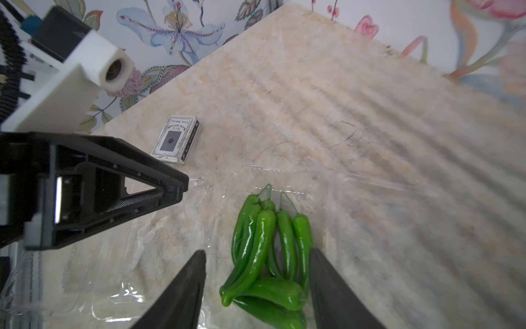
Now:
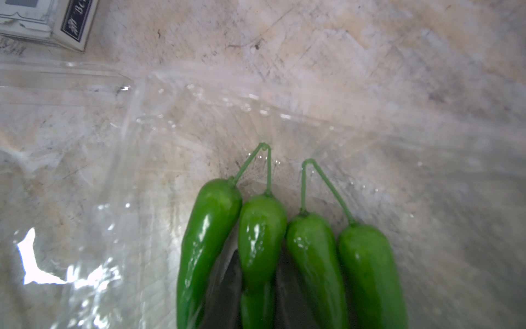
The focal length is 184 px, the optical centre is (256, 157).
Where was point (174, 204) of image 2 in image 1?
[221, 223]
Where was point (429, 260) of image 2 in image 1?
[315, 234]
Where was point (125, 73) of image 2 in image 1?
[201, 173]
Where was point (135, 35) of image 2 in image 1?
[206, 158]
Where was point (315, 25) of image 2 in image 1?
[273, 154]
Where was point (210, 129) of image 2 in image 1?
[235, 192]
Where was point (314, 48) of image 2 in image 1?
[273, 162]
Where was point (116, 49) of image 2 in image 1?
[198, 164]
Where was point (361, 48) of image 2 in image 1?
[288, 162]
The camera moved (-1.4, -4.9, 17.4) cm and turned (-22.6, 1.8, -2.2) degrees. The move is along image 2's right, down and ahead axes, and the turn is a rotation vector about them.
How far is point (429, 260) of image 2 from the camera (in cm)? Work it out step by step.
In image 1: (315, 234)
Lens distortion: small, but non-square pixels can throw off triangulation
Estimated depth ≈ 8.7 cm
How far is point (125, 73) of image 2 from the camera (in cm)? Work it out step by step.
In image 1: (201, 173)
Lens distortion: small, but non-square pixels can throw off triangulation
Estimated depth ≈ 12.4 cm
